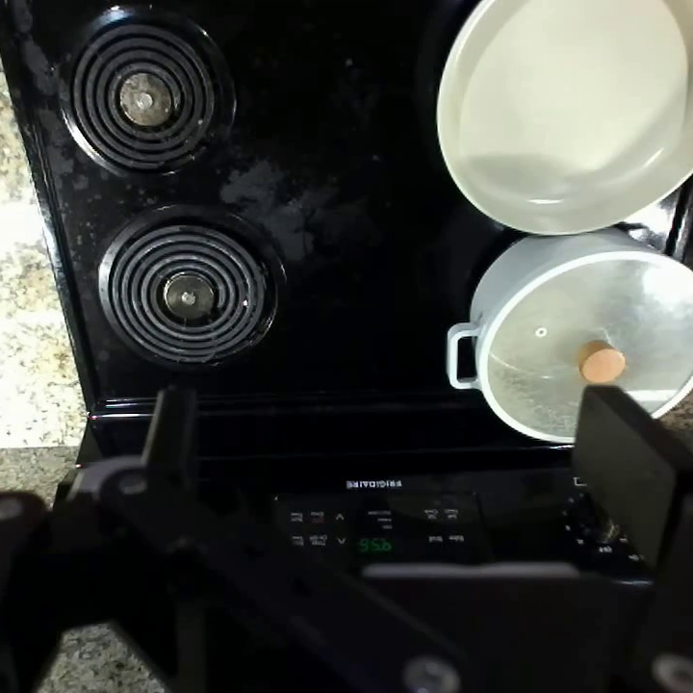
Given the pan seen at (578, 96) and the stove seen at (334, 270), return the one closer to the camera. Going with the pan.
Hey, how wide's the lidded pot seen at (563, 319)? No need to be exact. Approximately 24cm.
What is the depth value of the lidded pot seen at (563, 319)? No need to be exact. That's 71cm.
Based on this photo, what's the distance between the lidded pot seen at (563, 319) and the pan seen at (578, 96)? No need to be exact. Best guess: 21cm.
